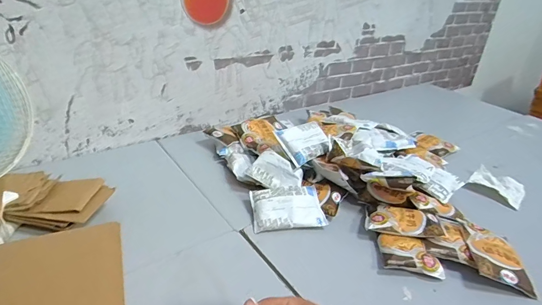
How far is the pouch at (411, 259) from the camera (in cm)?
57.9
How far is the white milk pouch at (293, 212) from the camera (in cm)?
66.0
